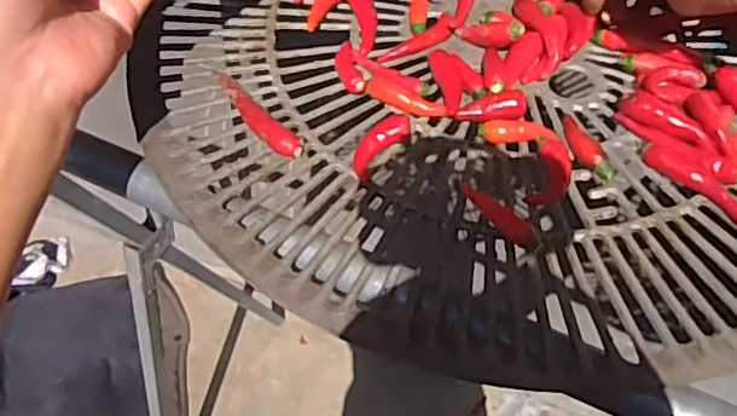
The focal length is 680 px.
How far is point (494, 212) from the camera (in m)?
0.32
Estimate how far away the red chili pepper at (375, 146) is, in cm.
35.2
